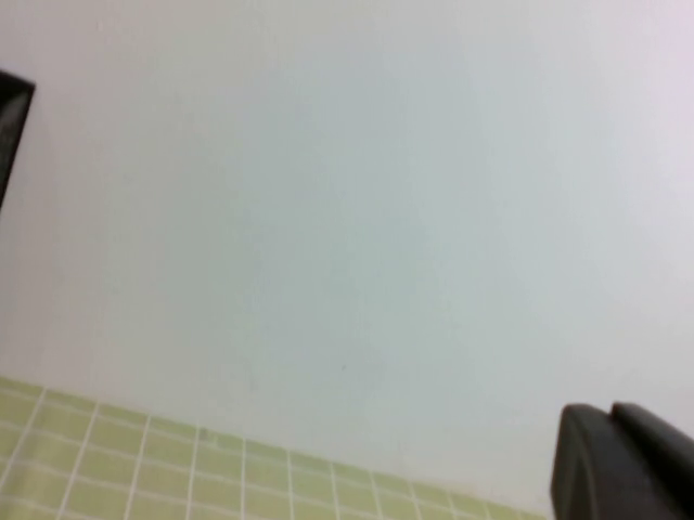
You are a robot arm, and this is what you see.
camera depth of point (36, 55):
0.49 m
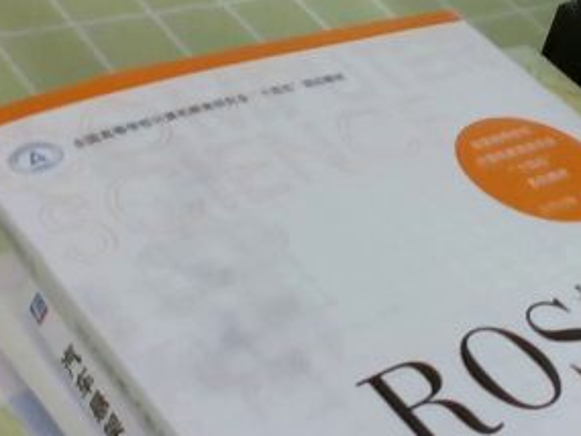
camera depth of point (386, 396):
0.27 m
